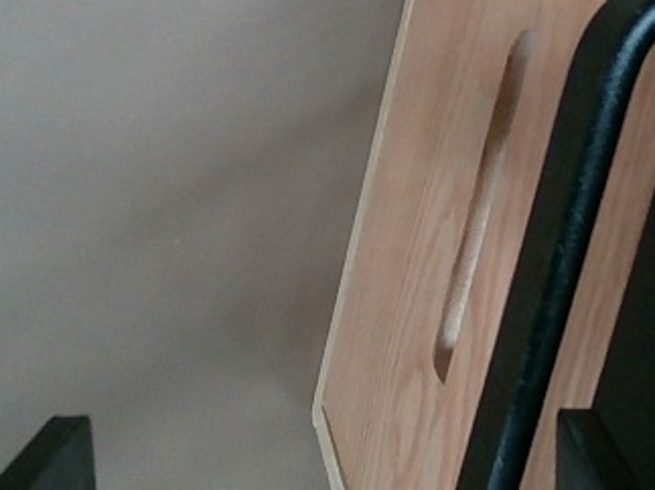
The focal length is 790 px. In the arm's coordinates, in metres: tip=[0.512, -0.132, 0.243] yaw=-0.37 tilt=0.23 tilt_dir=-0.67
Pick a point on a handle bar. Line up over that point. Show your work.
Handle bar: pixel (574, 248)
Spot straight below the gripper: (243, 136)
Gap right in the image: about 0.045 m
Gap up in the image: about 0.034 m (measured in the arm's xy plane; from this camera angle, the point appears below the landing spot)
Image right, in the arm's axes = (cos(yaw), sin(yaw)) = (cos(-0.37), sin(-0.37)) = (0.932, -0.362)
Image up, in the arm's axes = (-sin(yaw), cos(yaw)) = (0.362, 0.932)
Move = gap right * image right + gap up * image up = 0.045 * (0.932, -0.362) + 0.034 * (0.362, 0.932) = (0.054, 0.015) m
Goal = tip + move = (0.512, -0.132) + (0.054, 0.015) = (0.566, -0.117) m
Length of the move = sqrt(0.054^2 + 0.015^2) = 0.056 m
Lined up before the move (within 0.02 m)? 0.056 >= 0.02, so no
